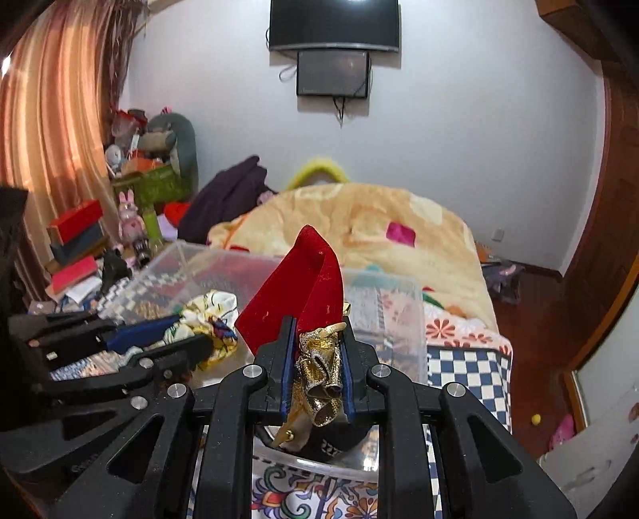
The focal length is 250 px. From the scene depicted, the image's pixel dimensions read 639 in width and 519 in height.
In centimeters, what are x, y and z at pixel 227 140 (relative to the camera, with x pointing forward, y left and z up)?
(143.4, 55.9, 82.8)

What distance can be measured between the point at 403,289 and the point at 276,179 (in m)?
1.479

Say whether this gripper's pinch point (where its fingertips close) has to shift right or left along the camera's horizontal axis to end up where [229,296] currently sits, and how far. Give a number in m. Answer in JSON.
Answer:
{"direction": "left", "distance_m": 0.057}

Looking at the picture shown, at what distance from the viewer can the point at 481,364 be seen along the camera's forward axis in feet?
0.648

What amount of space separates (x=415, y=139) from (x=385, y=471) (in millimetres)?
1517

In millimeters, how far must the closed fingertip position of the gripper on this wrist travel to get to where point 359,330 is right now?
132

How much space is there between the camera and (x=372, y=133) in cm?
125.0

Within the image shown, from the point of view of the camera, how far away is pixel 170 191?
140.5 centimetres

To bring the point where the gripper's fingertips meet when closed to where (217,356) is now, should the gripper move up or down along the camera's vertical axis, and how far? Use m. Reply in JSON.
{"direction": "down", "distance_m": 0.022}

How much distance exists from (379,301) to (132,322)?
239 mm

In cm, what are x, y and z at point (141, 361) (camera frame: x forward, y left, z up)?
(9.2, 8.2, -4.7)

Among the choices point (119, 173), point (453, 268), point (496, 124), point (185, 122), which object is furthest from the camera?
point (185, 122)

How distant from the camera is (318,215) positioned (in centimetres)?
71.8

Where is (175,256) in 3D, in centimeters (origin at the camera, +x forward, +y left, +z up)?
(24.7, 15.2, 0.9)

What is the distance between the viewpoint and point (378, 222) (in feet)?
2.191

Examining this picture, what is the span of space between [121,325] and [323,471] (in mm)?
143

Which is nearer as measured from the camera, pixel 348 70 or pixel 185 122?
pixel 348 70

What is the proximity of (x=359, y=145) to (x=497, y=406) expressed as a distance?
1.428 m

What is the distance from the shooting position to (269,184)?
156.2cm

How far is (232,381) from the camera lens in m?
0.070

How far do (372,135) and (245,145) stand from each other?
80.3cm

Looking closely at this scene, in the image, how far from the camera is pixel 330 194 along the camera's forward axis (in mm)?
745

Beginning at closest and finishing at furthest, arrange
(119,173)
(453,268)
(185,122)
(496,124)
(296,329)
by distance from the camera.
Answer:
(296,329), (453,268), (496,124), (119,173), (185,122)

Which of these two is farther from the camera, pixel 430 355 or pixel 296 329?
pixel 430 355

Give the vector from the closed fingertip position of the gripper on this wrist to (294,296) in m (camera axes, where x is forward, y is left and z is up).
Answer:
(0.004, 0.010, 0.020)

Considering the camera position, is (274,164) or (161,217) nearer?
(161,217)

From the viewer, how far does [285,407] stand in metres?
0.064
